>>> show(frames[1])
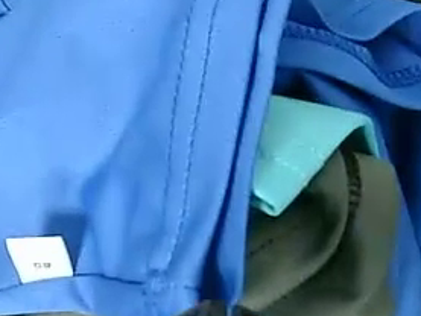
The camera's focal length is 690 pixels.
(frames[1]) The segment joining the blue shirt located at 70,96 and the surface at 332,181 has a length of 6.9 cm.
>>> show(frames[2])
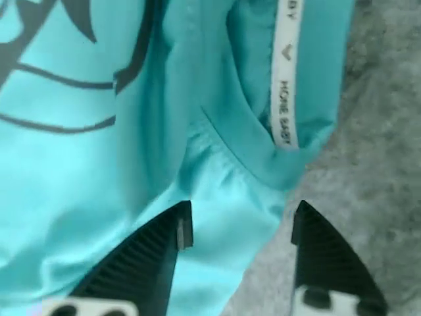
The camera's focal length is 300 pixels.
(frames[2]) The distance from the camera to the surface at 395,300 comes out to 17.7 cm.
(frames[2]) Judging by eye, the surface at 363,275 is 8.3 cm from the camera.
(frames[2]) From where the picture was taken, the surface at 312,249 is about 9.5 cm away.
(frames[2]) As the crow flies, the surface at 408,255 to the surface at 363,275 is 10.8 cm.
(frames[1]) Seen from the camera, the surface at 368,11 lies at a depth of 20.2 cm.
